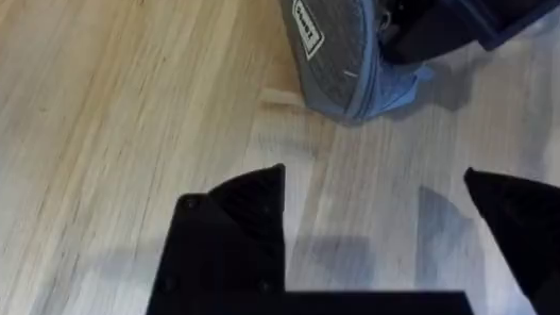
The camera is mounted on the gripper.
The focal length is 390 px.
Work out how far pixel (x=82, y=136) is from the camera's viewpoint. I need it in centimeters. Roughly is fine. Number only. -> 25
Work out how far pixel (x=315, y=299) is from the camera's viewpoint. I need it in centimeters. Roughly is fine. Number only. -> 11
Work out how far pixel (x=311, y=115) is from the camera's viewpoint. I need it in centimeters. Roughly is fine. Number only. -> 27
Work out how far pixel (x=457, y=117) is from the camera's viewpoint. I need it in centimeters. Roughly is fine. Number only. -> 27
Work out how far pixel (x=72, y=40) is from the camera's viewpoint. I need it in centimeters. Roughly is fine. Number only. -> 27
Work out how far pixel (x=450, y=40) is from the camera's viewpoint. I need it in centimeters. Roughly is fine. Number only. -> 17
